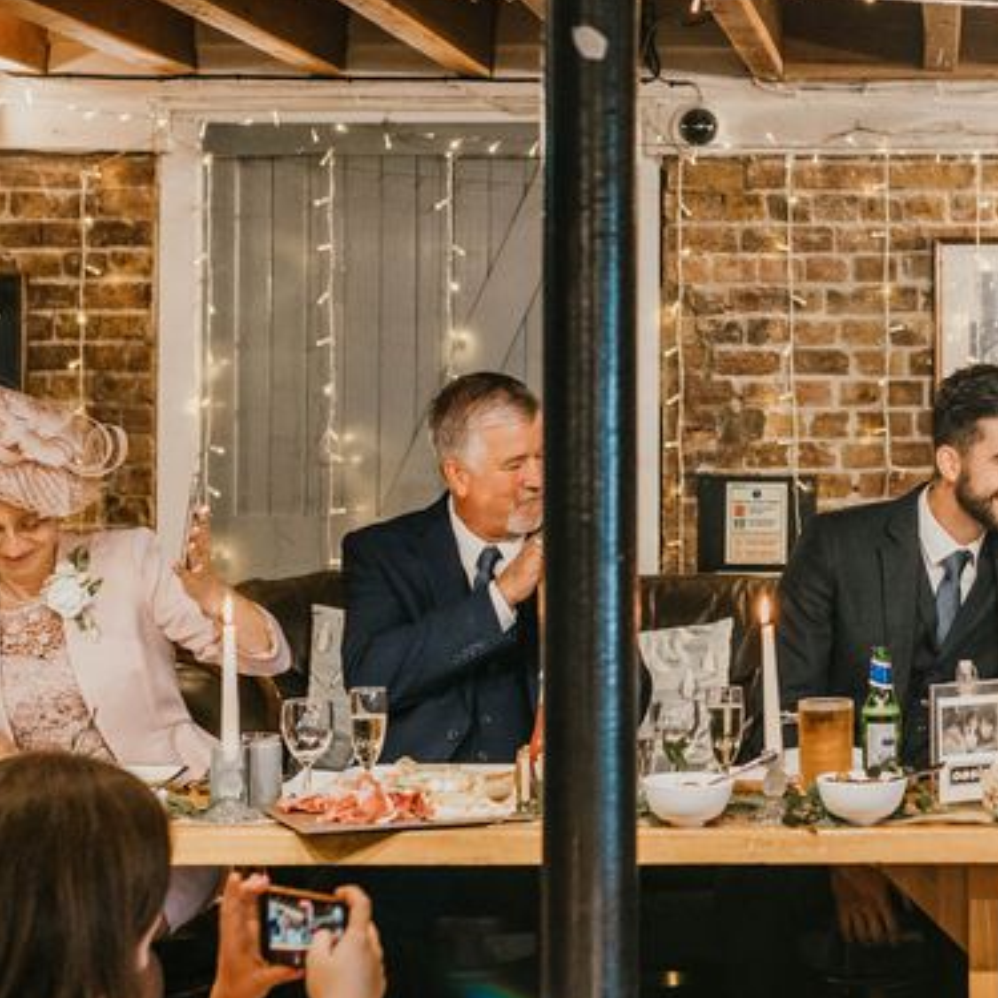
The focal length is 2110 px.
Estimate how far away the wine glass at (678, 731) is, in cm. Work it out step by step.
Endpoints: (681, 683), (681, 769)
Real span ≈ 14.4 cm
Span in the image = 769 - 683 = 86 px
Depth = focal length × real span / span in the image = 2110 × 14.4 / 86 = 353.3 cm
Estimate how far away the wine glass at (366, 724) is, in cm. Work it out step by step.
Endpoints: (367, 686), (371, 772)
Real span ≈ 14.9 cm
Span in the image = √((371 - 367)² + (772 - 686)²) = 86 px
Depth = focal length × real span / span in the image = 2110 × 14.9 / 86 = 365.6 cm
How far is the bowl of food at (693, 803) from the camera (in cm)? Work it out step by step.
Endpoints: (641, 799), (732, 799)
Real span ≈ 14.7 cm
Span in the image = 732 - 641 = 91 px
Depth = focal length × real span / span in the image = 2110 × 14.7 / 91 = 340.8 cm
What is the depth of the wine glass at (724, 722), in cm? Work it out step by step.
Endpoints: (724, 685), (729, 770)
Real span ≈ 14.8 cm
Span in the image = √((729 - 724)² + (770 - 685)²) = 85 px
Depth = focal length × real span / span in the image = 2110 × 14.8 / 85 = 367.4 cm
